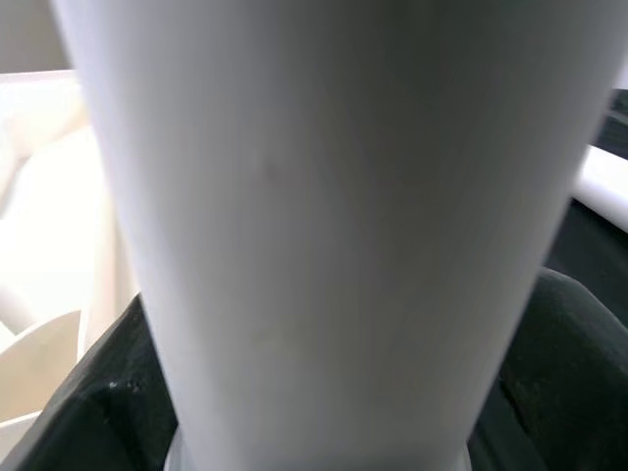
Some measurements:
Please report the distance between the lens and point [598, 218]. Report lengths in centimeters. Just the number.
25.0
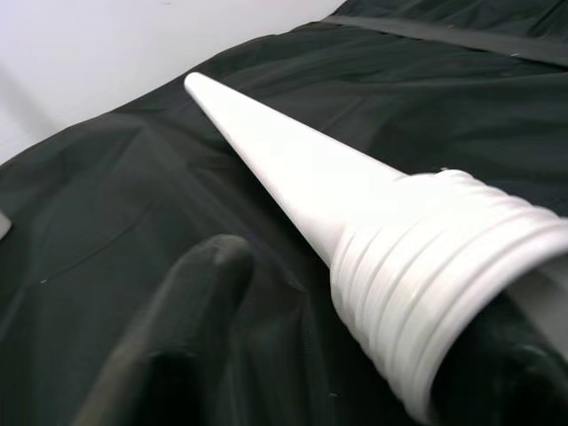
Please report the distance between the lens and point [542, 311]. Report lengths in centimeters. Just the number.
6.3
